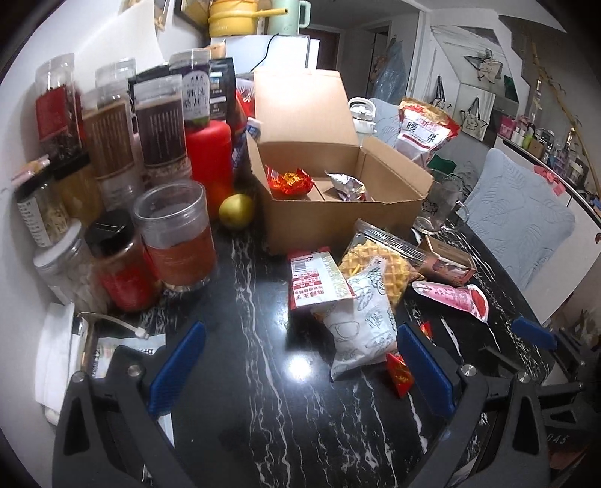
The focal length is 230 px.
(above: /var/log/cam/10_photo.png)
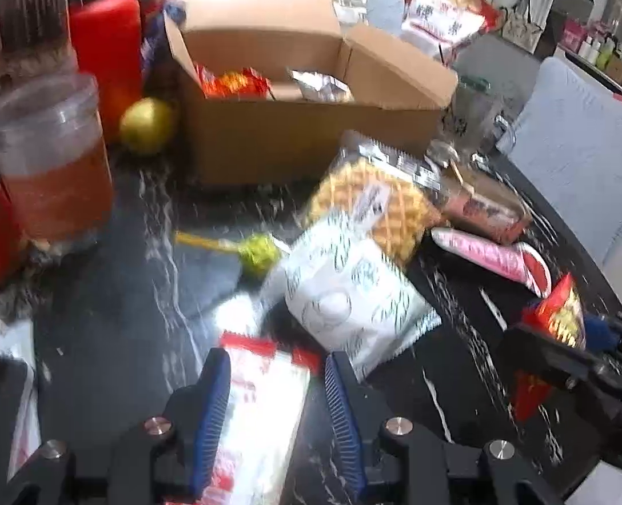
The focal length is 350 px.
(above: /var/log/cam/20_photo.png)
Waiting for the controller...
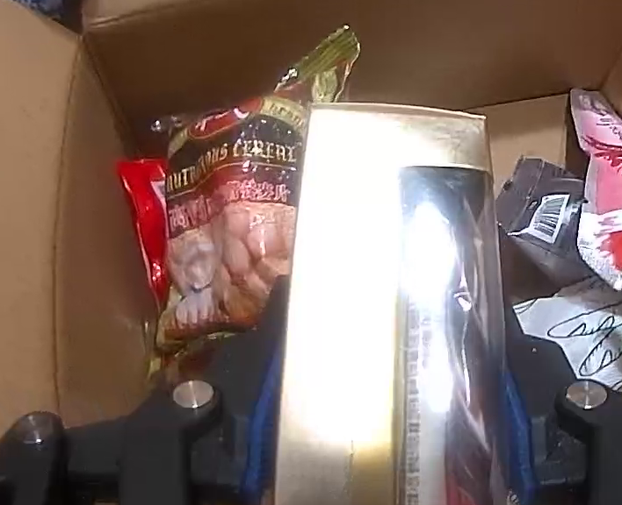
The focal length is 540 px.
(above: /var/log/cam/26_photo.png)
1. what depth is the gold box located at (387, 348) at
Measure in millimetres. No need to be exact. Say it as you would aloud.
eighty-five millimetres
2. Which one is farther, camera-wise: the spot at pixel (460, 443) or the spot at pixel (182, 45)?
the spot at pixel (182, 45)
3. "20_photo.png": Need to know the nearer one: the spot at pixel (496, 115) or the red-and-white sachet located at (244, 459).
the red-and-white sachet located at (244, 459)
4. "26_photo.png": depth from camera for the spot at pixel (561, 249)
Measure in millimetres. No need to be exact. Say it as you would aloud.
one hundred fifty-eight millimetres
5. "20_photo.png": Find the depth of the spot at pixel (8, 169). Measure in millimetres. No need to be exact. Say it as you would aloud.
one hundred fifty-one millimetres
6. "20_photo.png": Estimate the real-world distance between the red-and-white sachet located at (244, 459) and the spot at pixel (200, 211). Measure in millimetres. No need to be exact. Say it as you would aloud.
one hundred eighty-eight millimetres
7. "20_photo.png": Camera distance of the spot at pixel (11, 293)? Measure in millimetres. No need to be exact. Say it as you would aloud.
one hundred seventy-eight millimetres
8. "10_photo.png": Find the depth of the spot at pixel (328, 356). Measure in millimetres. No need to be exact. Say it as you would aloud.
two hundred eighteen millimetres
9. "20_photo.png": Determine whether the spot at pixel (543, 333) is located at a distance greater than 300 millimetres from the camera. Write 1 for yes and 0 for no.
0
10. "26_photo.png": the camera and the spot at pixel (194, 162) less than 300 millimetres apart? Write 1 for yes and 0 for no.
1
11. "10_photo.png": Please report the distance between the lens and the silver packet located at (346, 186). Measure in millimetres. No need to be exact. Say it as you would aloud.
four hundred twenty-three millimetres
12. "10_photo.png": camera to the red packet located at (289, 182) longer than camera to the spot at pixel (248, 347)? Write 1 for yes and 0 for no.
1
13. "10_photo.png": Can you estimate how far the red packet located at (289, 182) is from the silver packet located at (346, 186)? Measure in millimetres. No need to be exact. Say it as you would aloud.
one hundred eight millimetres
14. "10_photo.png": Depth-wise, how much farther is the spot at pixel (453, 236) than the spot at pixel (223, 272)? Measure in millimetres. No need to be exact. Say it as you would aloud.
one hundred twenty millimetres
